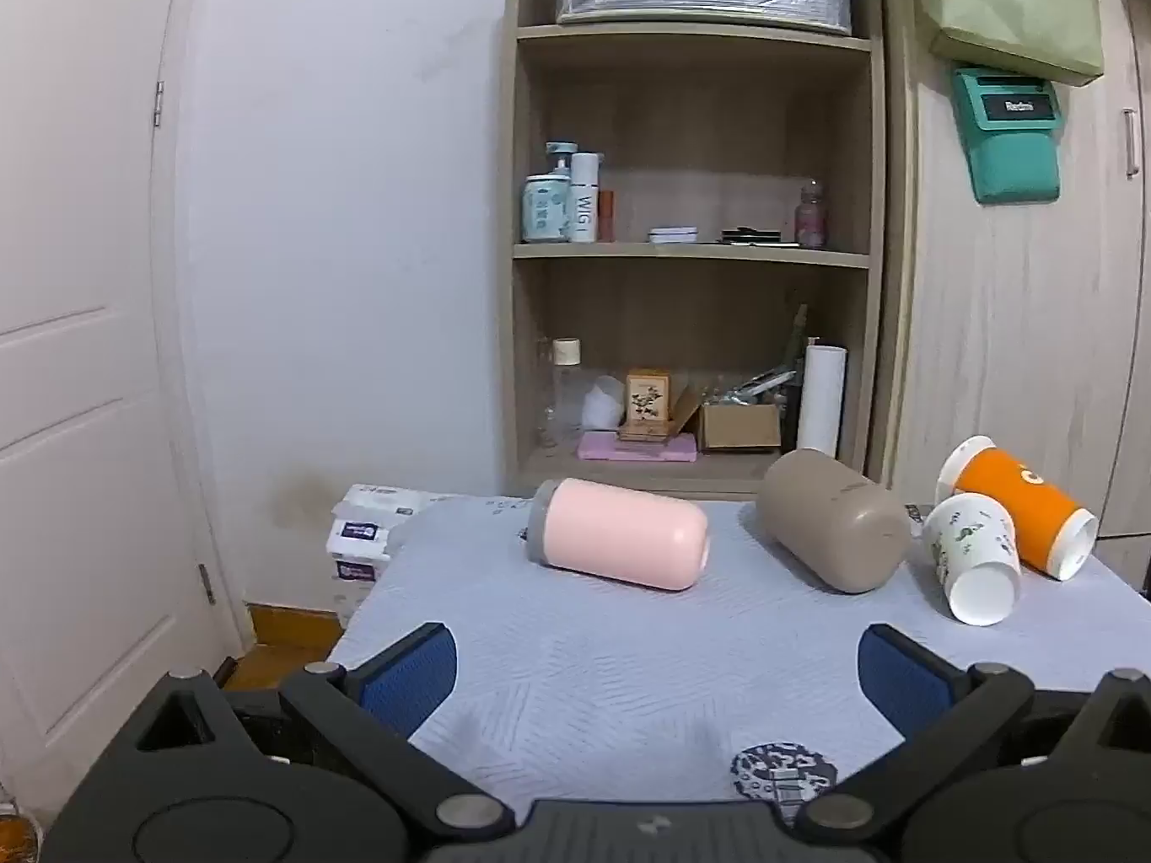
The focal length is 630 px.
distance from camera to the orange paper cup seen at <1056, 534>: 16 inches
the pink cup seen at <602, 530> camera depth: 16 inches
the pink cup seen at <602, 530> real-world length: 5 inches
